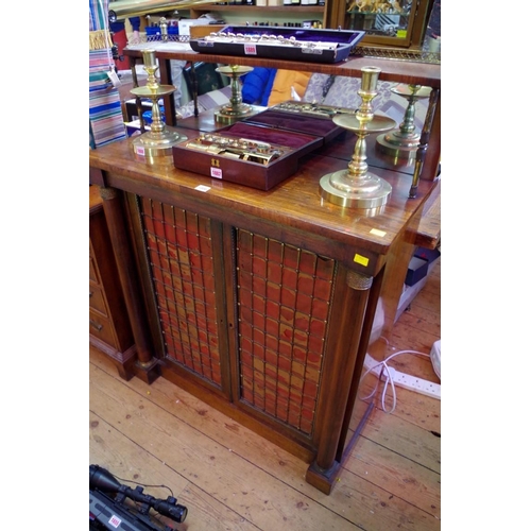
Compute the real length of the round candlestick foot @ (355, 190).
About 143mm, I think.
depth of the electrical extension lead @ (397, 379)
1812mm.
Do you know how wide the brass candlestick @ (357, 171) is?
I'd estimate 140mm.
what is distance of the brass candlestick @ (357, 171) to the camera
Depth: 1130mm.
What would a ruler say the brass candlestick @ (357, 171) is, lengthwise?
Estimated 283mm.
